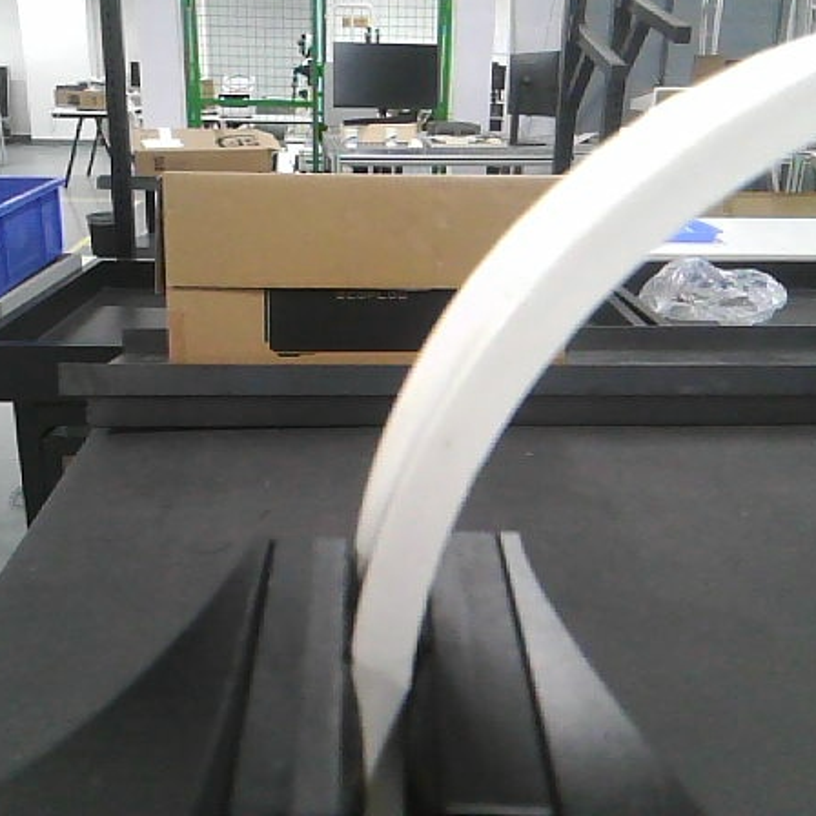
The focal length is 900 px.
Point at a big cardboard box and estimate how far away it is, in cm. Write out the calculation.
Location: (288, 268)
Edge pixels: (358, 175), (358, 361)
Apparent span = 361 - 175 = 186 px
Real span ≈ 20.4 cm
Depth = focal length * real span / apparent span = 900 * 20.4 / 186 = 98.7 cm
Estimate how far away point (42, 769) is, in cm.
6.7
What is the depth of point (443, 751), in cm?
7.3
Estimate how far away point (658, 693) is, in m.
0.605
